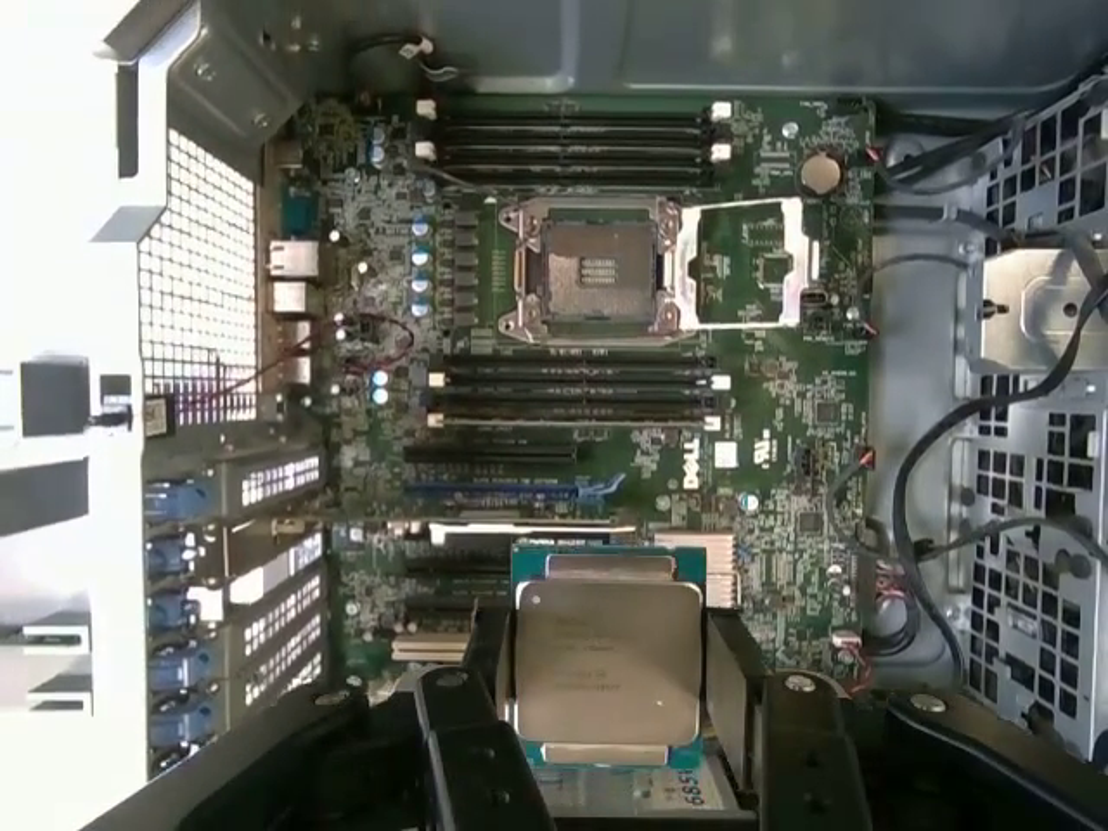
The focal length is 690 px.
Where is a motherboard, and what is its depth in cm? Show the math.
Location: (598, 302)
Edge pixels: (317, 397), (865, 378)
Apparent size = sqrt((865 - 317)^2 + (397 - 378)^2) = 548 px
True size: about 28.9 cm
Distance = focal length * true size / apparent size = 690 * 28.9 / 548 = 36.4 cm
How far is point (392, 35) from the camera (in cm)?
30.0
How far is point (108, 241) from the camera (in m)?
0.209
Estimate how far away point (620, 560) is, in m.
0.162
